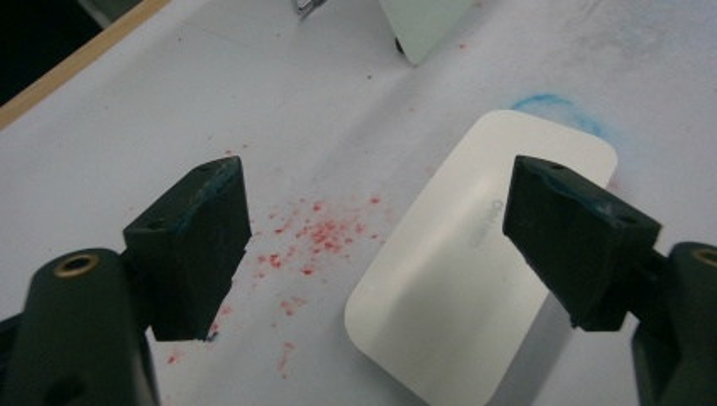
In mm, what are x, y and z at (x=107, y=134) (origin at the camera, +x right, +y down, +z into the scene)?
(-199, -55, 288)

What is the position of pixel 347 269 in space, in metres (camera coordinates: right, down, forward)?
(-0.006, 0.032, 0.180)

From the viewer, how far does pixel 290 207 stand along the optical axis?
0.208 m

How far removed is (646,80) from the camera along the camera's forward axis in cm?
19.3

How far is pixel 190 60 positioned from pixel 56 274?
0.297 metres

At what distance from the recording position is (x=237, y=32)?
31.8cm

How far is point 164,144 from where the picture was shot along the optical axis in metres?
0.263

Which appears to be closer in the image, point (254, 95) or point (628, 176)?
point (628, 176)

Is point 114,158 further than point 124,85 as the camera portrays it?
No

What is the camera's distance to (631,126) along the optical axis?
18.2cm

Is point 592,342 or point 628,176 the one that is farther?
point 628,176

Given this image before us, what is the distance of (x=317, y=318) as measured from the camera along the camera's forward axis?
171mm

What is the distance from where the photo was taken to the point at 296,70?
270 mm

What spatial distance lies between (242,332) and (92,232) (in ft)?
0.452

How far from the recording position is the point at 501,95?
0.697ft

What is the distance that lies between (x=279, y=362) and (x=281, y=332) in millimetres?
13
